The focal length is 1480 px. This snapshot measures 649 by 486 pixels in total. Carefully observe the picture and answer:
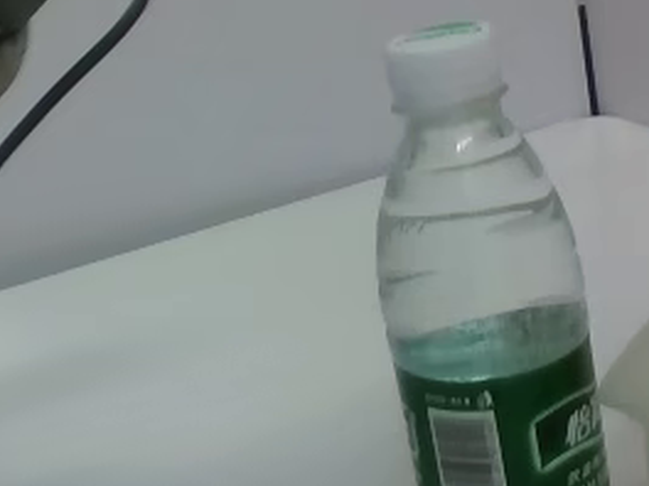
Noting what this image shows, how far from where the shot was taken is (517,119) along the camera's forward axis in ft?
3.075

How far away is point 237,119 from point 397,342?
0.459m

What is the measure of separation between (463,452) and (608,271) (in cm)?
28.3

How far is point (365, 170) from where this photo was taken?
92.0 centimetres

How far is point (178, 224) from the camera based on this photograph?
0.896 meters

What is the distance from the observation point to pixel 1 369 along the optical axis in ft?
2.388

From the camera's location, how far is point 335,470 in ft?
1.870

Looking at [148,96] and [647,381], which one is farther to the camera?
[148,96]

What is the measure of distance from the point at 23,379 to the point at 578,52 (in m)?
0.418

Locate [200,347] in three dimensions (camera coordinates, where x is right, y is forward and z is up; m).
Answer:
(-0.059, 0.709, -0.050)

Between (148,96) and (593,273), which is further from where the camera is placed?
(148,96)

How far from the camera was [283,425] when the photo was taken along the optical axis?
61.3 cm

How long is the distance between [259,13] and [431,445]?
47.3 cm

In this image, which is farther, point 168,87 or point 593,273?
point 168,87

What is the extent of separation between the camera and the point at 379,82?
90.8 cm

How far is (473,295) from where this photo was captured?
1.411 feet

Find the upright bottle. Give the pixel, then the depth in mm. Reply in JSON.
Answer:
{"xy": [495, 357], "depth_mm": 433}

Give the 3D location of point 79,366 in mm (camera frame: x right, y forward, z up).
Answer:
(-118, 713, -60)
